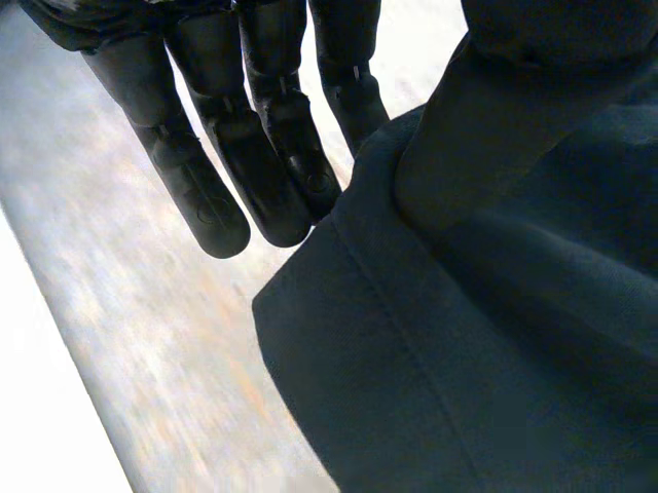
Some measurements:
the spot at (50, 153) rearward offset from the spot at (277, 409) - 24.7 cm
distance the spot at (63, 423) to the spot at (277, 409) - 34.4 cm
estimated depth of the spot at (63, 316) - 73.1 cm
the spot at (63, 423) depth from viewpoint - 63.1 cm
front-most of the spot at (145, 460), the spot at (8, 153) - the spot at (145, 460)
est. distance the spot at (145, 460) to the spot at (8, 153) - 72.3 cm
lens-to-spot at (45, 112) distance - 89.0 cm
